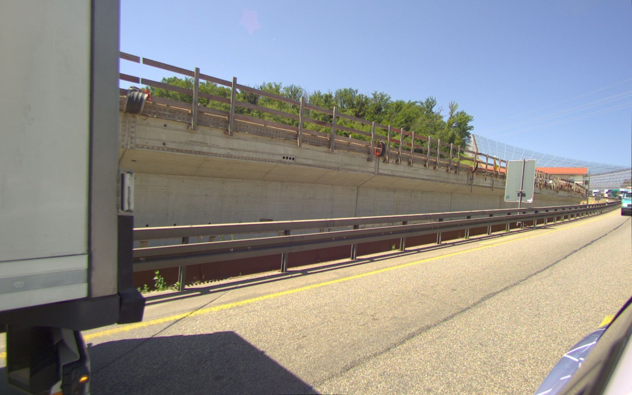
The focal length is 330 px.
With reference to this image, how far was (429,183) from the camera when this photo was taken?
18.7m

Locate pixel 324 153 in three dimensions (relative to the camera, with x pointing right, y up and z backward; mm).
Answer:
(491, 1491, -12558)

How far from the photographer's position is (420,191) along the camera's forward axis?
63.4 ft

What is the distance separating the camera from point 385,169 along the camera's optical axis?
49.8 ft

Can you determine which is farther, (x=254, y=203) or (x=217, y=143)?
(x=254, y=203)

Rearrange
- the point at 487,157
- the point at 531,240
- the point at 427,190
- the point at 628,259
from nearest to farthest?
the point at 628,259 → the point at 531,240 → the point at 427,190 → the point at 487,157

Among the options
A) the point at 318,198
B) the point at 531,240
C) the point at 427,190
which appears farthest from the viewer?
the point at 427,190

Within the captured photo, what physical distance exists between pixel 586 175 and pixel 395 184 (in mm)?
88252

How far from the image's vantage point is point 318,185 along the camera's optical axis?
13.8 meters

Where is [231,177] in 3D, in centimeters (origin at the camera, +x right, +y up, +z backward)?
(-273, 52, -1115)

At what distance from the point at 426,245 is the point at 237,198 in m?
6.37

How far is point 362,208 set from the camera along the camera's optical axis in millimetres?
15765

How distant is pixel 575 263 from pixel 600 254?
6.30 ft

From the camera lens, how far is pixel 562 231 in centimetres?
1368

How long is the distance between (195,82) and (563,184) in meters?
53.8

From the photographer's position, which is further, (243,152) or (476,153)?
(476,153)

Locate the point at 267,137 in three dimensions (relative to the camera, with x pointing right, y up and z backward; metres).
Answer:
(-1.46, 1.78, -10.83)

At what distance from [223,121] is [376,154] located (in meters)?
7.33

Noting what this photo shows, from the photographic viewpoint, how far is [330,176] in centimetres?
1355

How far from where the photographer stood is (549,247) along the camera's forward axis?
9.53 m

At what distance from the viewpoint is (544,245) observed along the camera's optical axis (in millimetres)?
9851

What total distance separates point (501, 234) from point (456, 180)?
26.5ft

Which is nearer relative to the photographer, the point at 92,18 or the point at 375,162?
the point at 92,18
